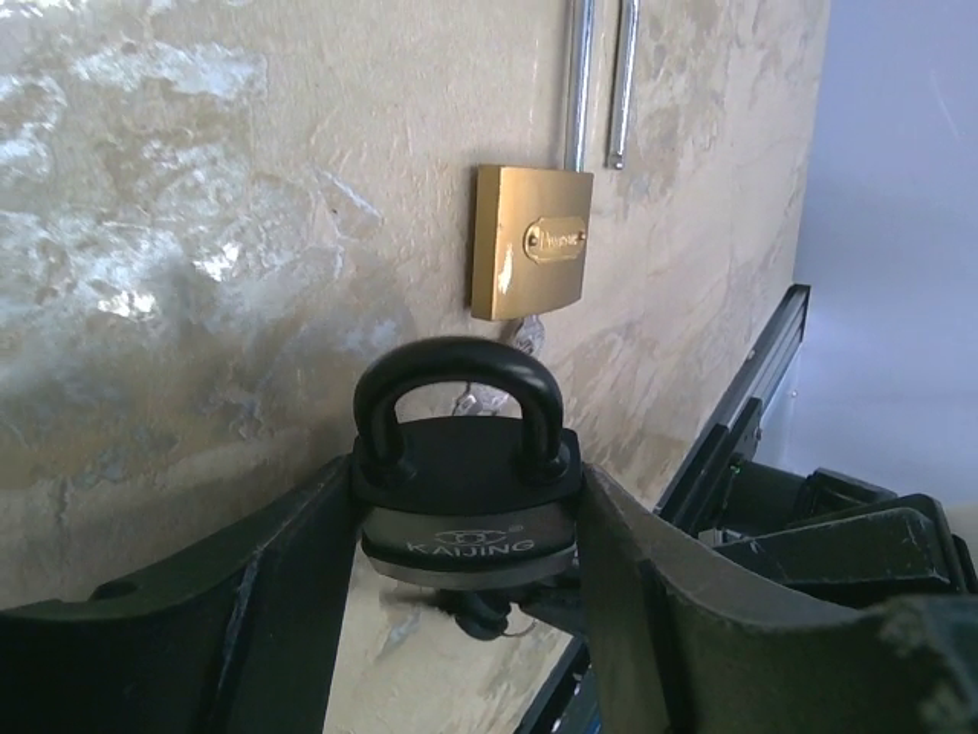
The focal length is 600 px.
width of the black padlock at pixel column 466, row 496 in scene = 0.052 m
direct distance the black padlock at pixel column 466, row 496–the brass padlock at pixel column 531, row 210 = 0.091 m
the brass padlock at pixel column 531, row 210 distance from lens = 0.178 m
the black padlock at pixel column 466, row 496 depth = 0.128 m
